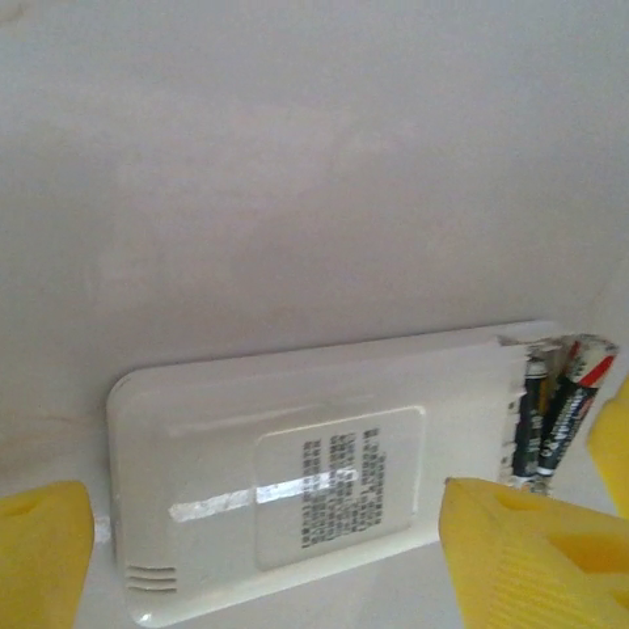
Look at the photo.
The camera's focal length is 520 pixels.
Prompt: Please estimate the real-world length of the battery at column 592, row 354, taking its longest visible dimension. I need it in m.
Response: 0.039

